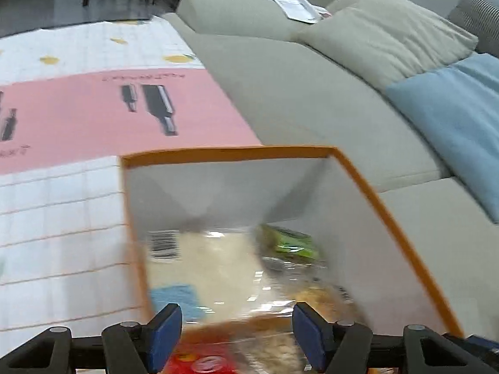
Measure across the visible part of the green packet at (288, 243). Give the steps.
True size ≈ 6.0 cm
Endpoints: (261, 236), (318, 251)
Size in pixels = √((318 - 261)² + (251 - 236)²) = 59 px
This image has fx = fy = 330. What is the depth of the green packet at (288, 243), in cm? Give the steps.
Depth = focal length × true size / size in pixels = 330 × 6.0 / 59 = 33.6 cm
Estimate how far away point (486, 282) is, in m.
0.38
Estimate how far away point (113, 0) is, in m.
2.47
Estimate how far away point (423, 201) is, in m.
0.48
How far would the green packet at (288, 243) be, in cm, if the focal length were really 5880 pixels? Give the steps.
Depth = focal length × true size / size in pixels = 5880 × 6.0 / 59 = 598.0 cm
